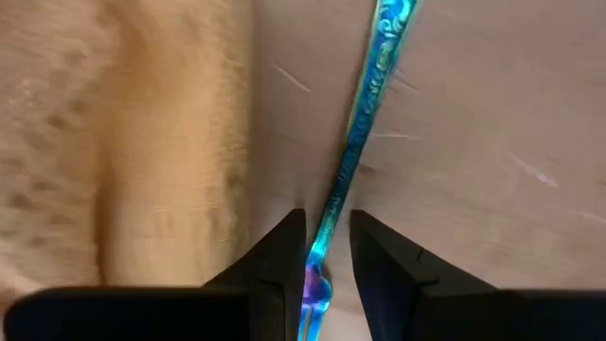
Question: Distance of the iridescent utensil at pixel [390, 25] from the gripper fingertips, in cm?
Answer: Approximately 6.8 centimeters.

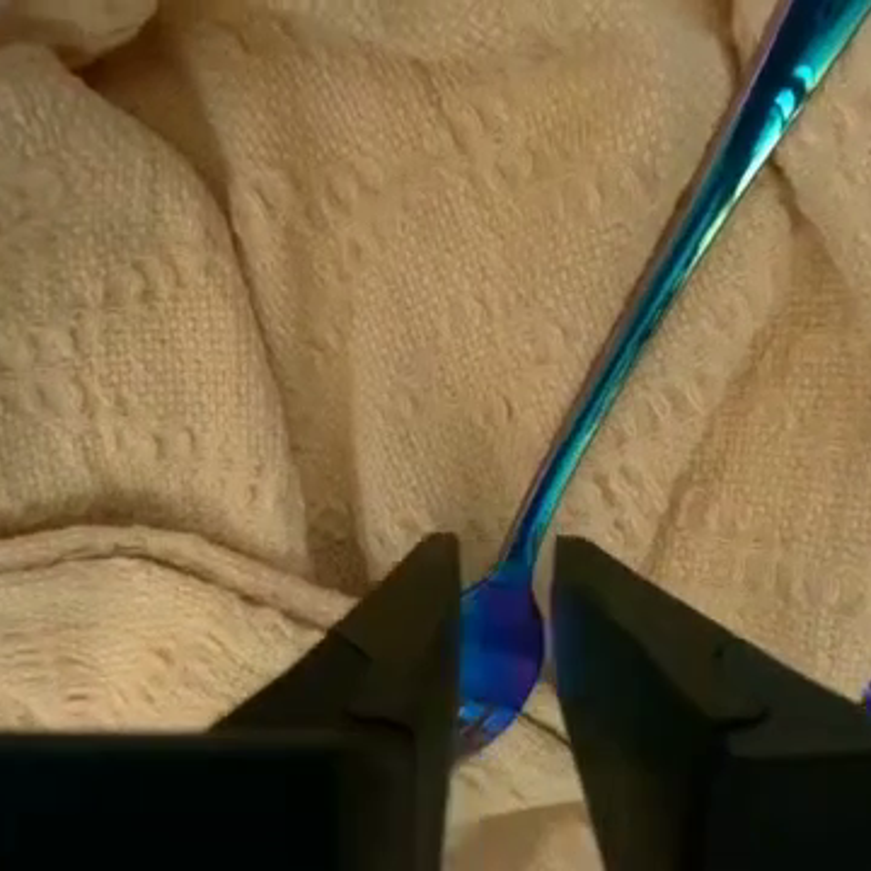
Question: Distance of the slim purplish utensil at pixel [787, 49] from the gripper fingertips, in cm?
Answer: Approximately 9.5 centimeters.

